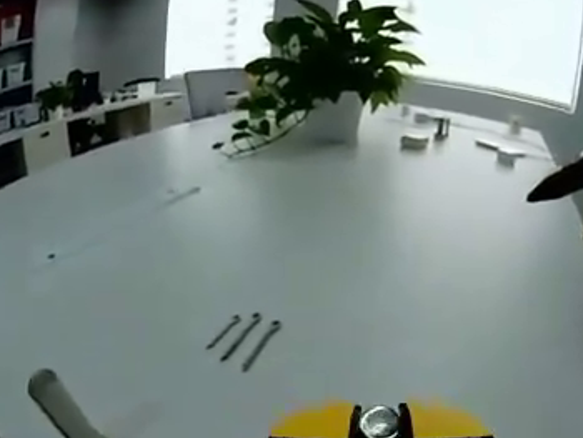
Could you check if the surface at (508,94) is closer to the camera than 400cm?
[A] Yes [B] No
[A]
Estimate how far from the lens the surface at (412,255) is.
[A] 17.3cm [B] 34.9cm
[B]
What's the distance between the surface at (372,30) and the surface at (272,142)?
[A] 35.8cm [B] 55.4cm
[A]
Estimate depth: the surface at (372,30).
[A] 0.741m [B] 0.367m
[A]
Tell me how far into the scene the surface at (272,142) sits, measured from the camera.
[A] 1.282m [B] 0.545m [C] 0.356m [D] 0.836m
[D]
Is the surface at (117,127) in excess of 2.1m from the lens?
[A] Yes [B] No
[A]
